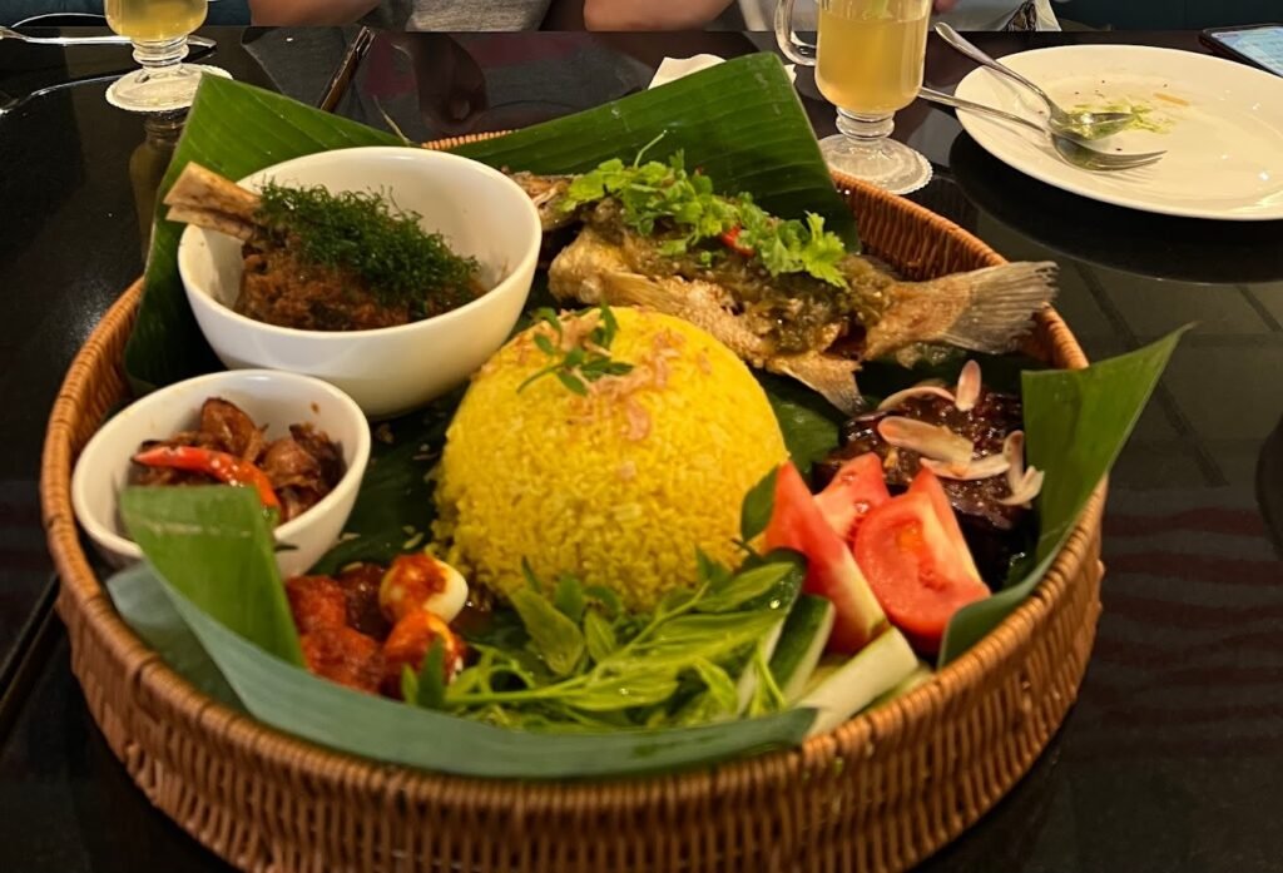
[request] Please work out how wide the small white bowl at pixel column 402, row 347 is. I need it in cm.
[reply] 13.5 cm
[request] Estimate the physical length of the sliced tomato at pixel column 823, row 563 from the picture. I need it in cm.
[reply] 6.0 cm
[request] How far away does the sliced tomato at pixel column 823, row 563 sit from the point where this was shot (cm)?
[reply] 58.7 cm
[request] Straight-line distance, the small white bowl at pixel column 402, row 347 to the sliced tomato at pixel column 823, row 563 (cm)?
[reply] 18.3 cm
